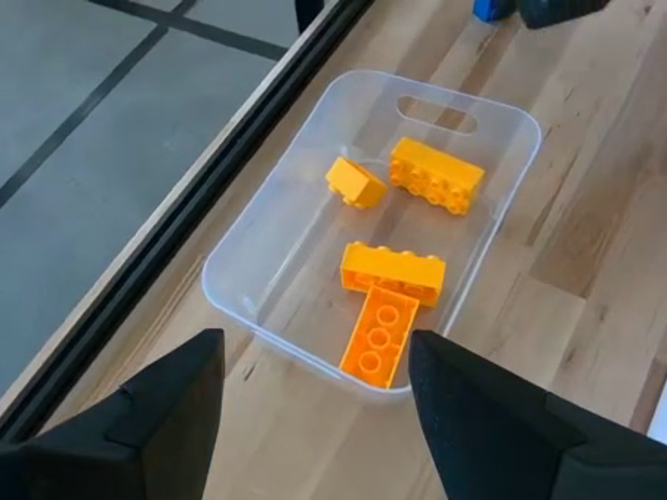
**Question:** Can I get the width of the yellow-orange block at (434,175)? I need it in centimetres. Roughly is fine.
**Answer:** ~3 centimetres

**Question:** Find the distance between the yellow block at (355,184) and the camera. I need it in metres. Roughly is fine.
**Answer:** ~0.34 metres

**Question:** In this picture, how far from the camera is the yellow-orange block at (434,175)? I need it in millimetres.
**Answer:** ~339 millimetres

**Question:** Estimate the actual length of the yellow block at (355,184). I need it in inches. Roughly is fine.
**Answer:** ~2 inches

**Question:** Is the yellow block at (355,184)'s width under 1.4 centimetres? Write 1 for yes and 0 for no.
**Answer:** 0

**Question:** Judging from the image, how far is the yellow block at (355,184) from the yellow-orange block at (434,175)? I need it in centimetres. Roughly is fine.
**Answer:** ~6 centimetres

